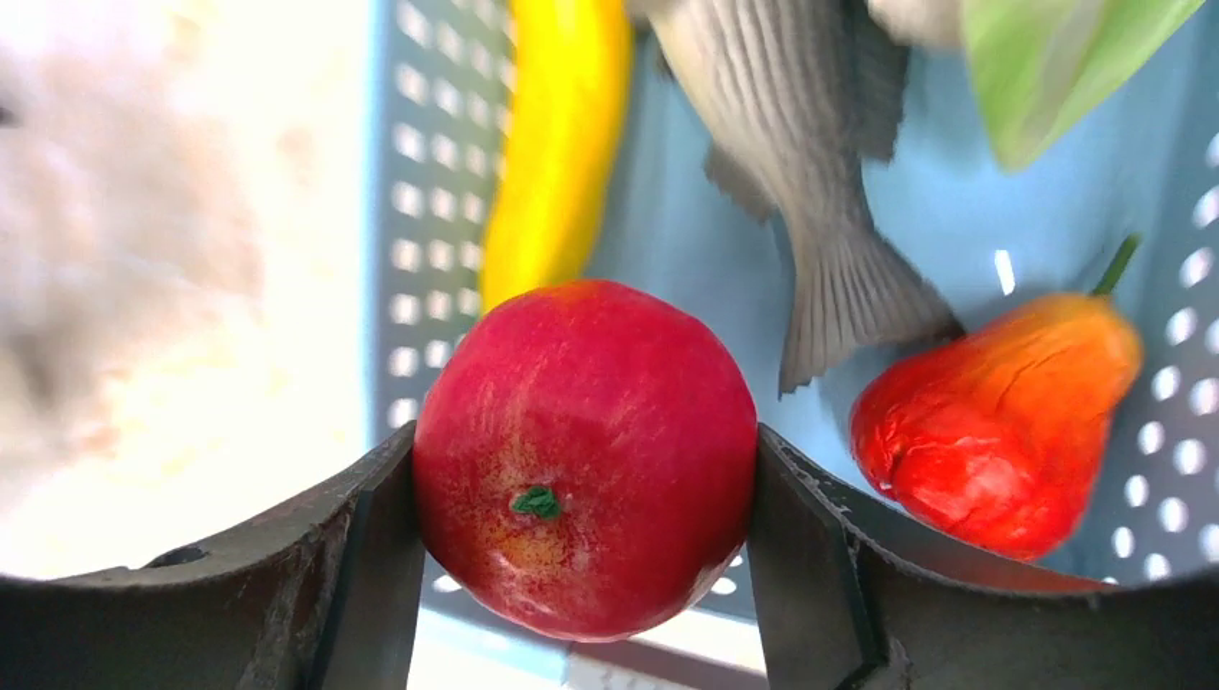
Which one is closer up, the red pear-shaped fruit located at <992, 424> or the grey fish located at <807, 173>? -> the red pear-shaped fruit
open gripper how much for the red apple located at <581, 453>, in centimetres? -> approx. 7 cm
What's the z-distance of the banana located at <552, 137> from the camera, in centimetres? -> approx. 19 cm
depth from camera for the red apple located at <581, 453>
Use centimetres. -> approx. 10 cm
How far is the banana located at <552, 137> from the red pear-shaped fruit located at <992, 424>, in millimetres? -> approx. 142 mm
